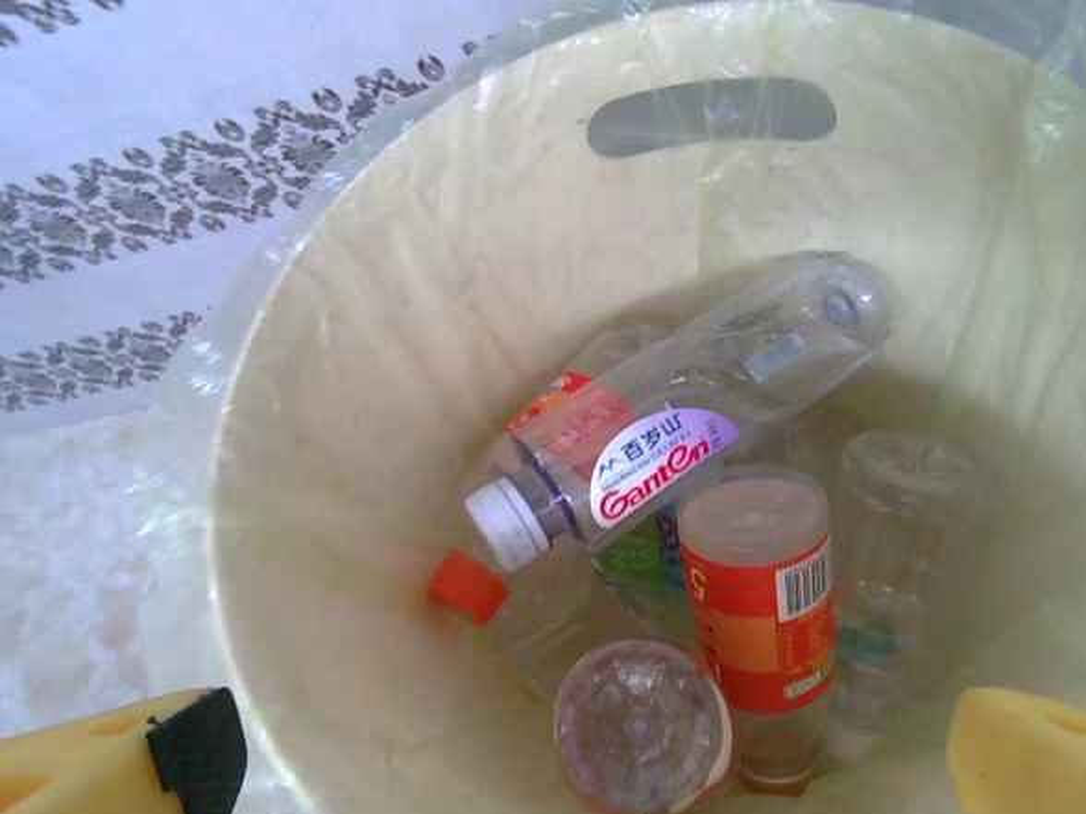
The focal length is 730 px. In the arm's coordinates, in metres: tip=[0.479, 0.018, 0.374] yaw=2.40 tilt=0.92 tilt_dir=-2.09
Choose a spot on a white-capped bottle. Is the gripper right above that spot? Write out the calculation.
White-capped bottle: at (649, 434)
Going straight down, the gripper lands at: (728, 759)
Error right in the image ≈ -0.018 m
Error up in the image ≈ 0.107 m
Image right, in the arm's axes = (cos(yaw), sin(yaw)) = (cos(2.40), sin(2.40)) = (-0.737, 0.675)
Image up, in the arm's axes = (-sin(yaw), cos(yaw)) = (-0.675, -0.737)
Move = error right · image right + error up · image up = -0.018 · (-0.737, 0.675) + 0.107 · (-0.675, -0.737) = (-0.059, -0.091) m
Goal = tip + move = (0.479, 0.018) + (-0.059, -0.091) = (0.420, -0.073) m
Distance to move = √((-0.059)² + (-0.091)²) = 0.108 m
Lined up (within 0.02 m)? 0.108 ≥ 0.02, so no
